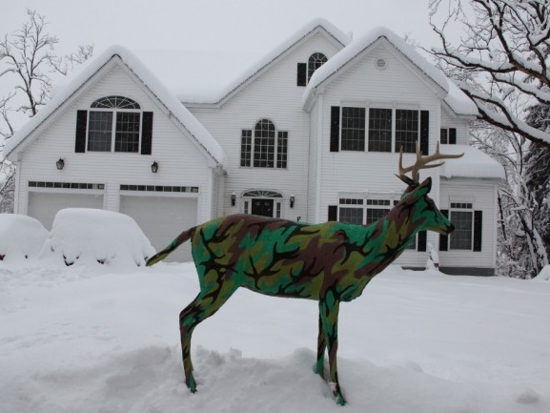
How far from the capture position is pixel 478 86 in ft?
87.4

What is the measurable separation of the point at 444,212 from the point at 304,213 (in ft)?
17.0

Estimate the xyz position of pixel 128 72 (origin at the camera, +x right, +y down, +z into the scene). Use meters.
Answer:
(-4.92, -4.47, 15.23)

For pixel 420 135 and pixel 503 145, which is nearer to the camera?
pixel 420 135

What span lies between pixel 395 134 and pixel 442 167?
2184 millimetres

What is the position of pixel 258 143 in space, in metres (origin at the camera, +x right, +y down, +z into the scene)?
(-0.65, -2.53, 18.30)

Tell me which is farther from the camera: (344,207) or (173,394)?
(344,207)

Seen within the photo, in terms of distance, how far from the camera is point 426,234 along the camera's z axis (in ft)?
51.1

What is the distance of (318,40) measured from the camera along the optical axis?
18830 mm

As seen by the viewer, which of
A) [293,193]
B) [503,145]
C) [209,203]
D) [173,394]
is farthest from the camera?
[503,145]

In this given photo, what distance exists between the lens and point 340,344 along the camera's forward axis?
5274mm

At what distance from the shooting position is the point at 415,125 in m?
15.8

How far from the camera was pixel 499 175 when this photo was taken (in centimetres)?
1600

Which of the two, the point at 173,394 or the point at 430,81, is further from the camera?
the point at 430,81

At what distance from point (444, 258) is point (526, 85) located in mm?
6250

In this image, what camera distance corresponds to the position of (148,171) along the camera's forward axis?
1546 centimetres

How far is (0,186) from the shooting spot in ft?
129

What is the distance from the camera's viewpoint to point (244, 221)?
3447 millimetres

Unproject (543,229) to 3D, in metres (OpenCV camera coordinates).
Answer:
(13.46, 1.15, 22.76)

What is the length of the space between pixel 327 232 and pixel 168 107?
1264cm

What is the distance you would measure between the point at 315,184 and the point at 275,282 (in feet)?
41.9

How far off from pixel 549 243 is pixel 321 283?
24384mm

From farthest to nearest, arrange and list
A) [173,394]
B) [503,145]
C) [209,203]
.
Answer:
[503,145] > [209,203] > [173,394]
